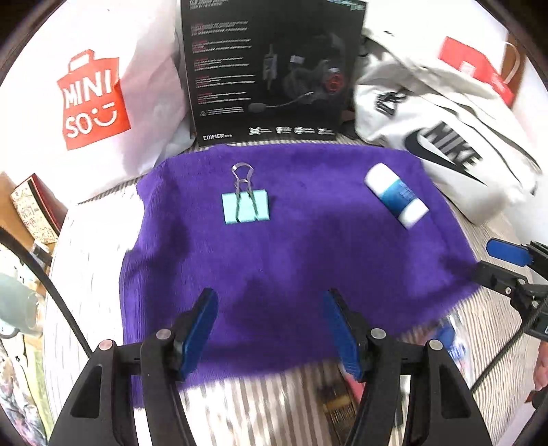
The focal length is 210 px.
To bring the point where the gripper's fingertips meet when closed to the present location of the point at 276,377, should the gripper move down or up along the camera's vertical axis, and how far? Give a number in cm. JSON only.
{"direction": "down", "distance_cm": 7.1}

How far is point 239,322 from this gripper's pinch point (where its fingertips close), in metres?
0.044

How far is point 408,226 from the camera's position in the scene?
195mm

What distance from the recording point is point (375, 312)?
6.24 inches

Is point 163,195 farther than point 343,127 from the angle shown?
No

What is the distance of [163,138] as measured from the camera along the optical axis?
8.34 inches

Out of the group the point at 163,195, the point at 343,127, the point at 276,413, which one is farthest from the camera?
the point at 343,127

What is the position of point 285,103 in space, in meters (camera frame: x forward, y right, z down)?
(0.231, 0.018, -0.173)

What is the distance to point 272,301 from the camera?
162 mm

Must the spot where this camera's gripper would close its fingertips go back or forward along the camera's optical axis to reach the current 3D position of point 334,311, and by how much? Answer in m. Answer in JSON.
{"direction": "back", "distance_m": 0.038}

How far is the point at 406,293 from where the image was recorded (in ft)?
0.549

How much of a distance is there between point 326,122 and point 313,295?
0.783 feet

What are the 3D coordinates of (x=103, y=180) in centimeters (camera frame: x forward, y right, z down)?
(19.3, -20.7, -7.1)

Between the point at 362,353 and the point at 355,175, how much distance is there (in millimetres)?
224

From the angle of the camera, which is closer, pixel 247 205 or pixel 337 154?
pixel 247 205

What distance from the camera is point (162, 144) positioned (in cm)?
21.5

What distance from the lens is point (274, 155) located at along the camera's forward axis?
0.219 metres

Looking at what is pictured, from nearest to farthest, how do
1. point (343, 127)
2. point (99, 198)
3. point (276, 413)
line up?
point (276, 413) < point (99, 198) < point (343, 127)

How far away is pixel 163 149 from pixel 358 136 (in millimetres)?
290

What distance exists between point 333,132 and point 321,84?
0.083 meters

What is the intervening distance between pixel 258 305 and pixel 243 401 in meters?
0.081

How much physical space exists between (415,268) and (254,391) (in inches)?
7.56

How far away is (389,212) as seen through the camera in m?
0.216

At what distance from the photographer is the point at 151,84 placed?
141 mm

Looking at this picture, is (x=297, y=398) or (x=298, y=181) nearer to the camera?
(x=297, y=398)

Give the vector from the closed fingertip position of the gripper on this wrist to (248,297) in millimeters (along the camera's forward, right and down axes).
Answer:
(32, -18, 13)

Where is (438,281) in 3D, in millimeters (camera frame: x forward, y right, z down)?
(173, 184, 48)
